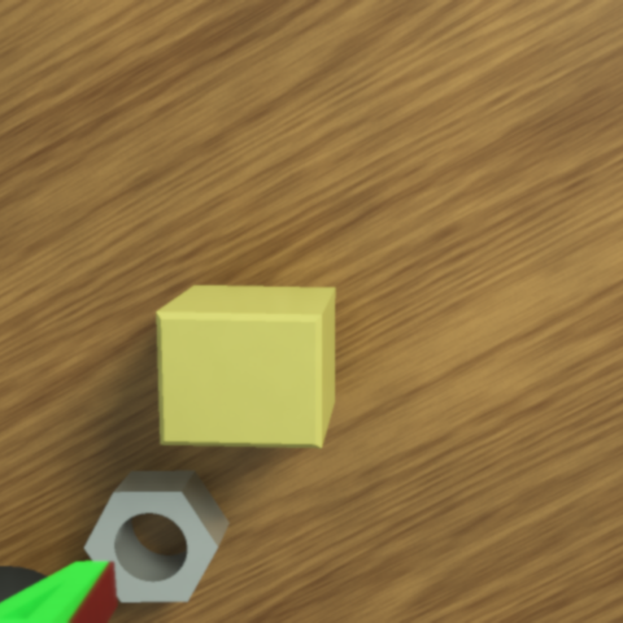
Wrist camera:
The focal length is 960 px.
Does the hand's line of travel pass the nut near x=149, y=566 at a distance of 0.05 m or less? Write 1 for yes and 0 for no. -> 0
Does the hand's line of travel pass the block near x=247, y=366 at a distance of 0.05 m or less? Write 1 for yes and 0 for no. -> 1
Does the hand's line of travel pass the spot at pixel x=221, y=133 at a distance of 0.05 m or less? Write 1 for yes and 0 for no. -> 0
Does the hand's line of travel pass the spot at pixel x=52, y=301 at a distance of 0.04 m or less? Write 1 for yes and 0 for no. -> 0
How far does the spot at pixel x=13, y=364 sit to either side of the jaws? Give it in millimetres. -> Left 112 mm
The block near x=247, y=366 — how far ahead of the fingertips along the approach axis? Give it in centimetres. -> 11.6 cm
